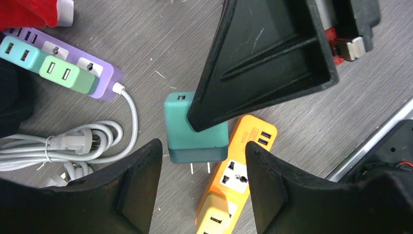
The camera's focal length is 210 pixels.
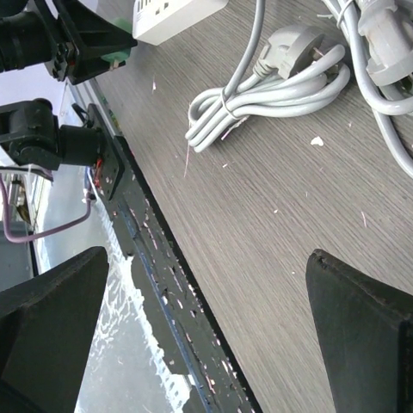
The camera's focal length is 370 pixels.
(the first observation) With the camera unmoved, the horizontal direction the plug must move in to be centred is right.
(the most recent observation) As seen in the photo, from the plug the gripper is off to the left.
